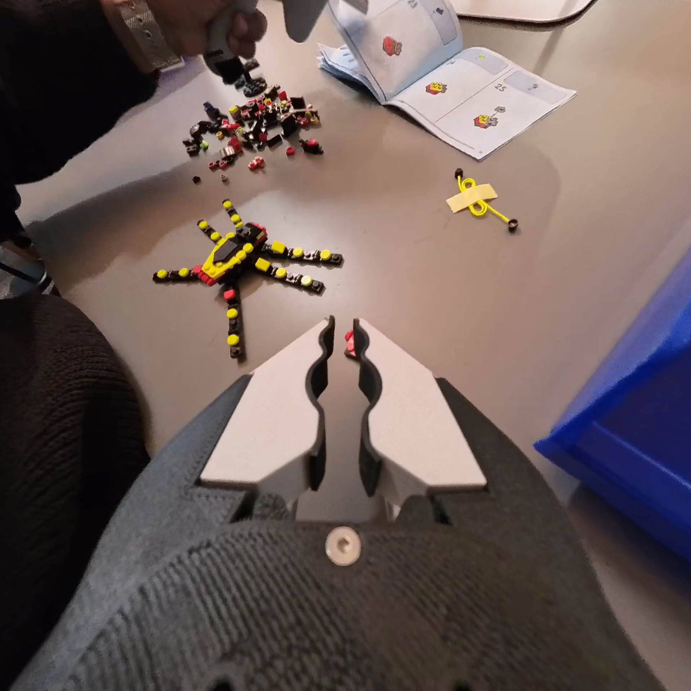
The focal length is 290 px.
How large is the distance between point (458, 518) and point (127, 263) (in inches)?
13.75

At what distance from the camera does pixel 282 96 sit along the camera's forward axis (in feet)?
1.11

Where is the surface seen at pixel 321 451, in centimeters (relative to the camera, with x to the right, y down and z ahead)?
(-0.6, 2.7, 7.4)

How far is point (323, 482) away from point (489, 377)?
0.375 ft

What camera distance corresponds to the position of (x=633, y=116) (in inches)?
8.65

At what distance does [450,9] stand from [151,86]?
30.5 cm

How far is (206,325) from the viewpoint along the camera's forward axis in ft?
0.76

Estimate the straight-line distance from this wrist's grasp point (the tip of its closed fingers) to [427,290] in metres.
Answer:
0.08

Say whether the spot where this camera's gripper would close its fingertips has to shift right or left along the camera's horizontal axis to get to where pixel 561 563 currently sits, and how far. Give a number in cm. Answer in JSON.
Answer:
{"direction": "right", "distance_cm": 3.8}

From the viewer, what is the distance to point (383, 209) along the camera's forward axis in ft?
0.79

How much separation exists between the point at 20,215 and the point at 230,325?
397 millimetres

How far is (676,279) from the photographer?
0.518 feet

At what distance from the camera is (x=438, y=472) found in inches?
2.59

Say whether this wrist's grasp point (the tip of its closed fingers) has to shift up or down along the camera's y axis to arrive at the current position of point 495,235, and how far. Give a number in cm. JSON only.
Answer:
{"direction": "up", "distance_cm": 6.4}

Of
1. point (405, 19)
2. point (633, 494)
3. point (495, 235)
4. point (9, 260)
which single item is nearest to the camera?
point (633, 494)

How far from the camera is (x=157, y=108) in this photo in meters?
0.41

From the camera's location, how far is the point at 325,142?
0.29 m

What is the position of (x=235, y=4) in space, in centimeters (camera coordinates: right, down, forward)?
(-9.5, -29.4, 25.0)

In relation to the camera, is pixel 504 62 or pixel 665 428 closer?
pixel 665 428

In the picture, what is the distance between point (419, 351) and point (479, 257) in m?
0.08

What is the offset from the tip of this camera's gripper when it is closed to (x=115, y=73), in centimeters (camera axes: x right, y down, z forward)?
(-20.4, -22.6, 10.4)

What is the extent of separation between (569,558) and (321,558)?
0.04 metres

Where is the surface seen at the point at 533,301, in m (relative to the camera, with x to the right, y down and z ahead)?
(0.118, -0.028, 0.181)

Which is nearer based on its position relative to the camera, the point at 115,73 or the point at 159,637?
the point at 159,637

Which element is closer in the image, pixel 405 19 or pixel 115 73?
pixel 115 73

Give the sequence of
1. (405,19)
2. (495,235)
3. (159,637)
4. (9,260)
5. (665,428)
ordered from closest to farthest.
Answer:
(159,637) < (665,428) < (495,235) < (405,19) < (9,260)

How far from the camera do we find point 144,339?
0.791 feet
